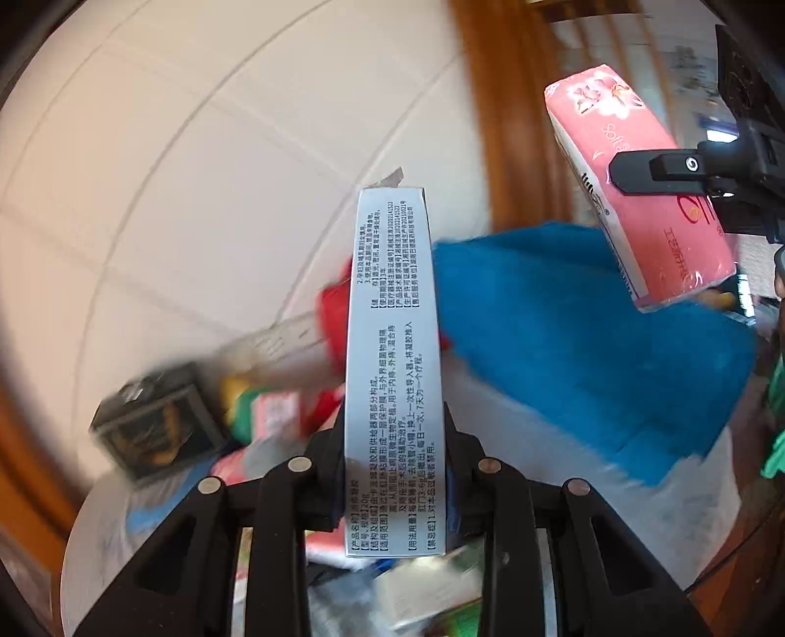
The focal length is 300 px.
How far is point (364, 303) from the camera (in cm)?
11.1
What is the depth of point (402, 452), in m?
0.090
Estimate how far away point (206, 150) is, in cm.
44.4
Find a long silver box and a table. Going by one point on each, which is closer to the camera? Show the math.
Long silver box: at (393, 353), depth ~ 10.3 cm
Table: at (515, 441), depth ~ 47.2 cm
Comparison: 10.3 < 47.2
Answer: long silver box
